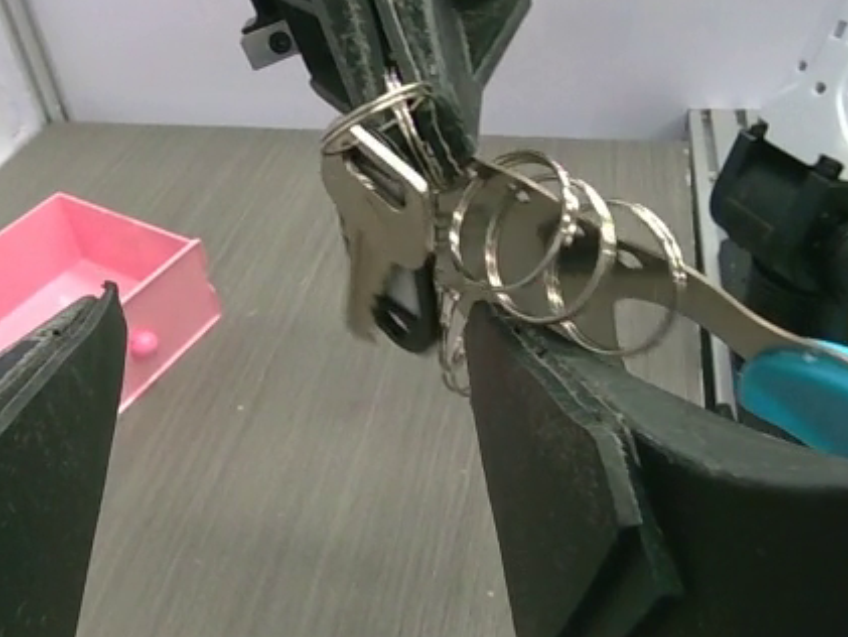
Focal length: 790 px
Q1. What side-to-side motion aligns the claw with the keys located at (x=379, y=261)?
A1. About 13 millimetres to the right, I think.

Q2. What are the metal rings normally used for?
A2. They are normally used to hold keys or similar small items together.

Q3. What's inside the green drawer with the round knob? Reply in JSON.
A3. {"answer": "The drawer-like box with the round knob is pink, not green, and no contents are visible in the part in view."}

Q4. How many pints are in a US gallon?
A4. There are 8 US pints in a US gallon.

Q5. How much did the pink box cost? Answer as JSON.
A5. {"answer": "I can't tell the price of the pink box from the photo."}

